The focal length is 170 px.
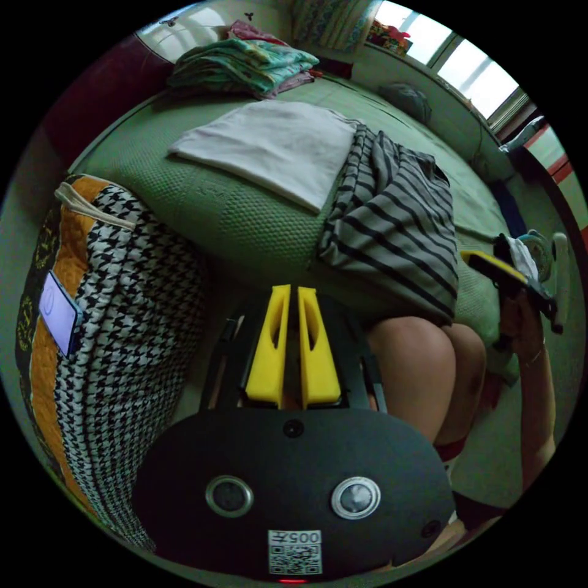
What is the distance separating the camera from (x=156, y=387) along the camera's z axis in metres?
0.39

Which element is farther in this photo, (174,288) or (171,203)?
(174,288)

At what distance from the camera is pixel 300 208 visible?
0.26m

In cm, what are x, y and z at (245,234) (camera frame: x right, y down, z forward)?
(-8.4, -10.3, 25.6)

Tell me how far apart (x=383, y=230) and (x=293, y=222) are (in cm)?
14.3

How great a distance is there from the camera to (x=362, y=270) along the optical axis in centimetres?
24.7

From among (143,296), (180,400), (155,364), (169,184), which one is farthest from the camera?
(180,400)

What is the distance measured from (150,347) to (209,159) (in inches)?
17.86

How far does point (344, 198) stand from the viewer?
0.25 meters

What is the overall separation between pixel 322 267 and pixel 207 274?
0.41 meters

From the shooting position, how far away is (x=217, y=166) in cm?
22.5

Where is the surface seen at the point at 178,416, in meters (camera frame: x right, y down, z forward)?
(-0.544, 0.537, 0.555)

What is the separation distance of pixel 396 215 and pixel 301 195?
0.535ft

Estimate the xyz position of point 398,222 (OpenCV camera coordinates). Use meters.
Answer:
(0.167, -0.127, 0.240)

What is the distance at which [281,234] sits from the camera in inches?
10.23

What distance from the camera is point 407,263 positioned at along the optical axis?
0.789 ft

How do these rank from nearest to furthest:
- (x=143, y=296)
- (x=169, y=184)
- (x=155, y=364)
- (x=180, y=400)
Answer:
1. (x=169, y=184)
2. (x=143, y=296)
3. (x=155, y=364)
4. (x=180, y=400)

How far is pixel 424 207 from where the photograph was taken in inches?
10.15

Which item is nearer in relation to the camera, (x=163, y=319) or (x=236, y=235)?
(x=236, y=235)

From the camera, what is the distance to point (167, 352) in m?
0.40

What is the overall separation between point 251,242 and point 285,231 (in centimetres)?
5.7

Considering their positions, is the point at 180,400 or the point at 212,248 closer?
the point at 212,248

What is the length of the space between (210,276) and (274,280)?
0.36 m
